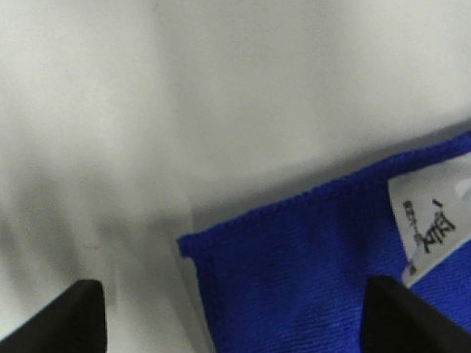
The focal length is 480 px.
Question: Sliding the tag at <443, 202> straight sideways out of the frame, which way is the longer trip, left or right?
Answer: Left

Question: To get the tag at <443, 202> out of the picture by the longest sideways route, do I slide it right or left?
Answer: Left

